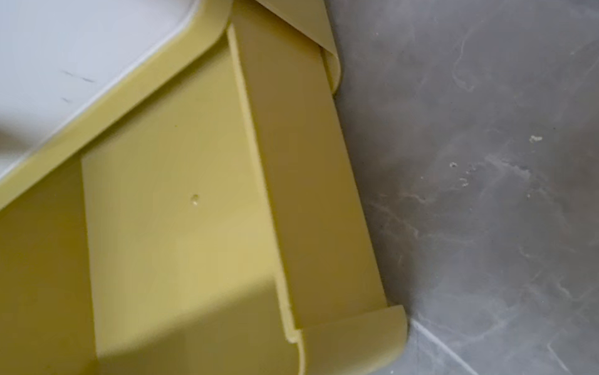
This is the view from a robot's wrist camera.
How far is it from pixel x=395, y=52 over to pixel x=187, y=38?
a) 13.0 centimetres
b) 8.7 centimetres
b) 8.7 centimetres
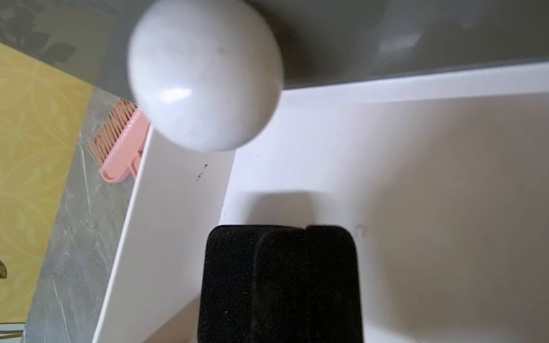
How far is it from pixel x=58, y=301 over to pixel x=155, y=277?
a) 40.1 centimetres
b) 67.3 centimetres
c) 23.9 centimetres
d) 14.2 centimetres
a) 40.1 centimetres
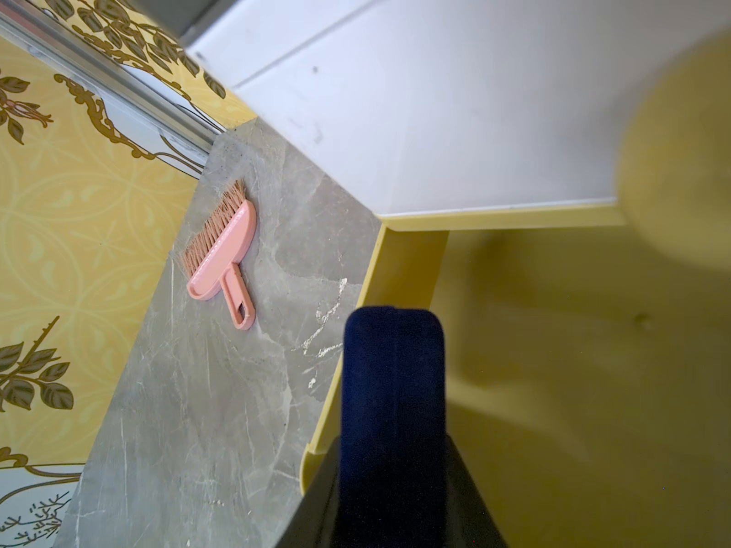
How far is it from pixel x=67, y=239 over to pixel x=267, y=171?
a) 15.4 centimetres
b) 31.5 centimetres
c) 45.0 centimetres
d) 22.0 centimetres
b) 31.5 centimetres
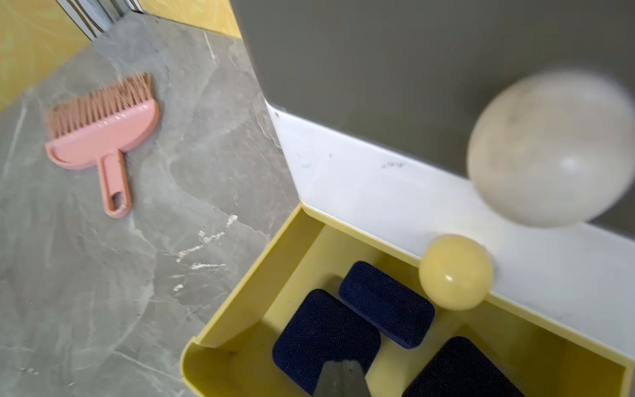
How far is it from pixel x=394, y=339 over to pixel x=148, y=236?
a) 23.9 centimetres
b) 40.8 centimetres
a) 23.9 centimetres
